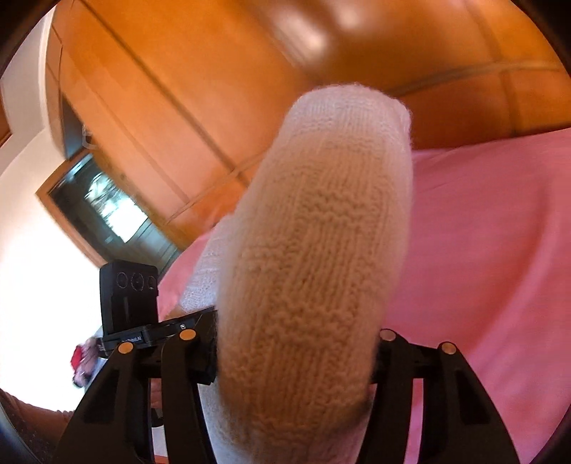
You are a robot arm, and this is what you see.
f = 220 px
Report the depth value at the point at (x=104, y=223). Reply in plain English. 250.8 cm, roughly.
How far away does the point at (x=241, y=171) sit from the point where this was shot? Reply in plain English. About 63.7 cm from the camera.
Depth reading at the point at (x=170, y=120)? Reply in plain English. It's about 56.4 cm away.
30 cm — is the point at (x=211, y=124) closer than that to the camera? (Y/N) N
